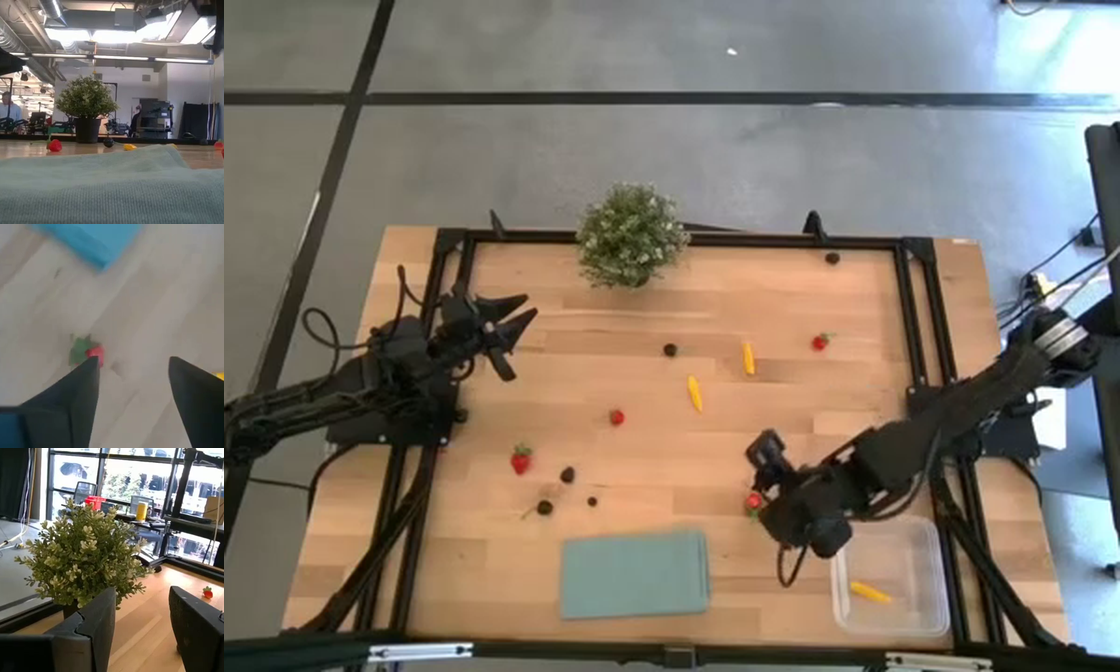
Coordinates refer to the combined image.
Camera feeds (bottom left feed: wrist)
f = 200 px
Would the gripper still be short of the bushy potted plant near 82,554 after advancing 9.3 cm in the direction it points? Yes
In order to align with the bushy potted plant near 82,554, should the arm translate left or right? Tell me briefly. Left.
